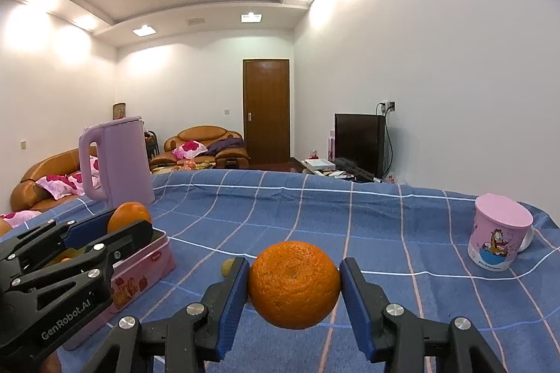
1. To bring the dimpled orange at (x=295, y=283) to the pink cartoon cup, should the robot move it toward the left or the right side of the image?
right
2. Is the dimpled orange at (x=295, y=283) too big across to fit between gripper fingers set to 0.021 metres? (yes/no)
yes
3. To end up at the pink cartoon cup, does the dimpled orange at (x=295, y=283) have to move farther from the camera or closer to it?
farther
